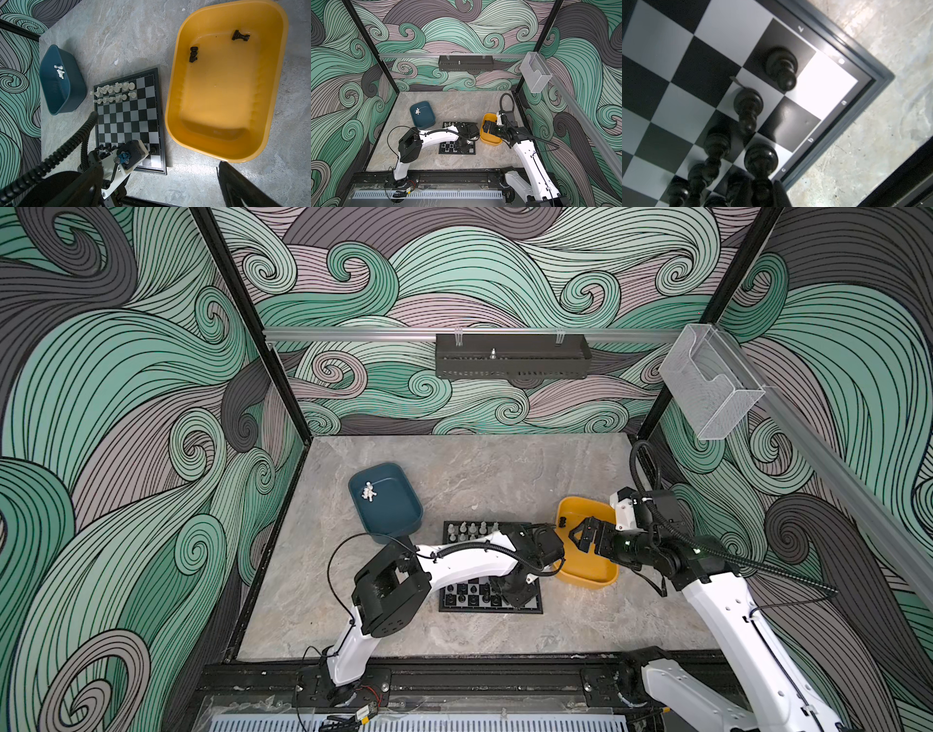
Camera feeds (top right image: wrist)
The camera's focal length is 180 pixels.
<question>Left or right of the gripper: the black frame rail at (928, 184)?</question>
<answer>Right.</answer>
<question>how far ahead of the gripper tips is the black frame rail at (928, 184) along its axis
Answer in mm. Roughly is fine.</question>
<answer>Approximately 38 millimeters.</answer>
